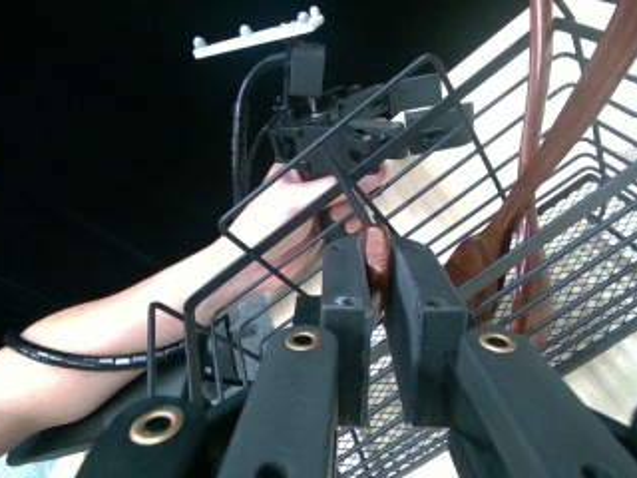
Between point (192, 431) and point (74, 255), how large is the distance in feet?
4.016

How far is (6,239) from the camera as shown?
1.009m

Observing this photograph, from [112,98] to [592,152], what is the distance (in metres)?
0.918

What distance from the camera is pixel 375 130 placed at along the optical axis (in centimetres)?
24.6

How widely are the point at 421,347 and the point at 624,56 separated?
0.110 m

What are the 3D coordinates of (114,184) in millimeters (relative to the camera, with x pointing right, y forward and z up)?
(-495, 1062, 133)

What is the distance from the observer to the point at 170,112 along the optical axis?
95.9 cm

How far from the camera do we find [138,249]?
1222 millimetres

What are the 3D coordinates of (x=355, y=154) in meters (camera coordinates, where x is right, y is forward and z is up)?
(0.022, 0.255, 0.050)

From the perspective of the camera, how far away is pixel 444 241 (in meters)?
0.301

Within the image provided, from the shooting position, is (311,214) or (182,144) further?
(182,144)

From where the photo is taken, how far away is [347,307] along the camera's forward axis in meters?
0.078

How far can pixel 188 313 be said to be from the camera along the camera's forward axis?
0.201 metres

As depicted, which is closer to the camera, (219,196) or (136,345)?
(136,345)

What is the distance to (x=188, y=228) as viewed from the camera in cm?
119.0

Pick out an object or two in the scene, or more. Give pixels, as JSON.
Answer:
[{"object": "wooden spoon", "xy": [482, 259]}]

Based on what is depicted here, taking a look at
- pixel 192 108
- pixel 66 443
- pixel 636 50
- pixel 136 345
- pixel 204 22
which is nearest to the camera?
pixel 636 50

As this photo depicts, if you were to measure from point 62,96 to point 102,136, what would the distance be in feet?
0.358
